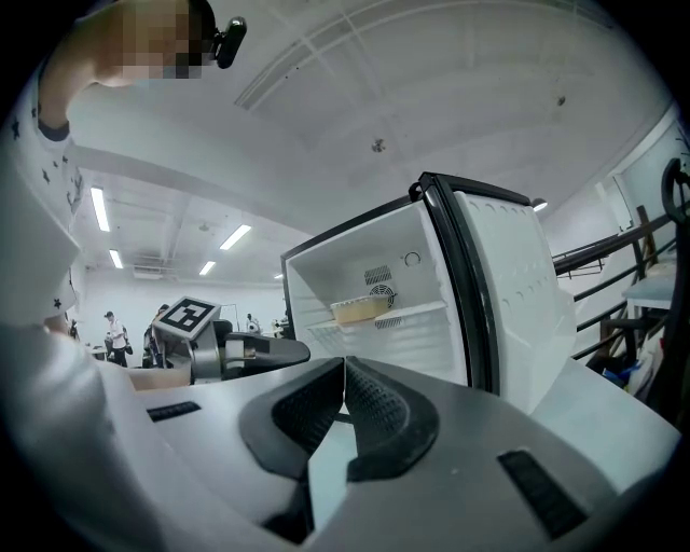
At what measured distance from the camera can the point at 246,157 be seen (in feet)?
4.144

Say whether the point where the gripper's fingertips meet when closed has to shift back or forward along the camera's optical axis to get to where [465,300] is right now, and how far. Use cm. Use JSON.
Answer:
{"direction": "forward", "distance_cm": 9.6}

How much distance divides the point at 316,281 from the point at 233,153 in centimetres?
162.3

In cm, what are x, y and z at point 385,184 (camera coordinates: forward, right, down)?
(293.3, 79.4, -179.8)

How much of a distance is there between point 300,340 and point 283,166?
206.2 cm

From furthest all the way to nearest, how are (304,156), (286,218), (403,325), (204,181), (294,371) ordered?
(304,156), (286,218), (204,181), (403,325), (294,371)

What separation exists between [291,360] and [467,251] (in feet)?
0.865

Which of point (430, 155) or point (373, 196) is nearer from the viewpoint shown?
point (430, 155)

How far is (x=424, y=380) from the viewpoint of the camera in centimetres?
7.0

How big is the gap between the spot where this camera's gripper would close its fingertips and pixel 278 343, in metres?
0.099

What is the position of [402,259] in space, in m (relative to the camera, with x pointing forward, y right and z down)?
(0.477, 0.174, -0.050)

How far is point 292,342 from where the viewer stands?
18.1 cm

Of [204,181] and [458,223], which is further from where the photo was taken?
[204,181]

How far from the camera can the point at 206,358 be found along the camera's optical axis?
0.116 meters

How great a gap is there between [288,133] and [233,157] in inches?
46.03

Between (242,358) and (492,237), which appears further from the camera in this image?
(492,237)

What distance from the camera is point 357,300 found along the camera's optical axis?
1.117ft

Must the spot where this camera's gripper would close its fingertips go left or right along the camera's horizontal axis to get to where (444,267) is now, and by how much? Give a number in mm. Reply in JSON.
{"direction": "right", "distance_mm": 171}

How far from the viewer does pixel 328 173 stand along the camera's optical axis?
2507mm

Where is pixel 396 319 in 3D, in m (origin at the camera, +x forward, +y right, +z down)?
(0.475, 0.155, 0.133)

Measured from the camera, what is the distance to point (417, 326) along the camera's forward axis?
43.9 cm

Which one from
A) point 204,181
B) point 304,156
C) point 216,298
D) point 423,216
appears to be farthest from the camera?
point 216,298

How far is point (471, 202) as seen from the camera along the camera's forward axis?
0.223 metres

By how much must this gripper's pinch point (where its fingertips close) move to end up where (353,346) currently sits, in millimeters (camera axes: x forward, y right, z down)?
(433, 34, 192)

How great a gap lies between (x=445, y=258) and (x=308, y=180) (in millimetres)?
2357

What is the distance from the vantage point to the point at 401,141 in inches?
81.98

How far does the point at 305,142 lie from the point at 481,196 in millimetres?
2642
